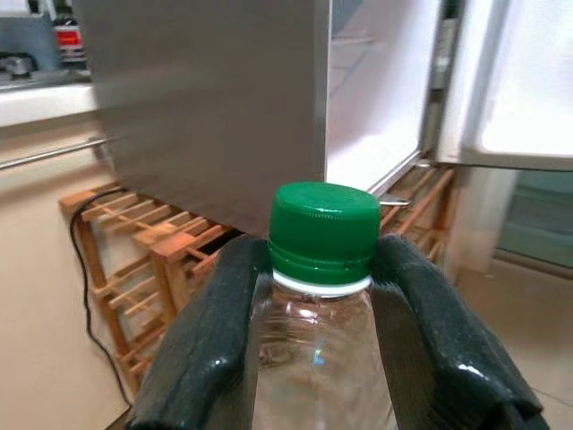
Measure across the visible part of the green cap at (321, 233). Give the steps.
Real size ≈ 2.5 cm
Edges: (270, 226), (375, 241)
Size in pixels = √((375 - 270)² + (241 - 226)²) = 106 px
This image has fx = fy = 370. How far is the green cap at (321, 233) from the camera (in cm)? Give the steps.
Depth = focal length · real size / size in pixels = 370 · 2.5 / 106 = 8.7 cm
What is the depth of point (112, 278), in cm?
65.5
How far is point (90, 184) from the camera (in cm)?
60.4
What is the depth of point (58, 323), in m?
0.617
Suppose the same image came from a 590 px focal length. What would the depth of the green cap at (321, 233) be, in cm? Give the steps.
Depth = focal length · real size / size in pixels = 590 · 2.5 / 106 = 13.9 cm
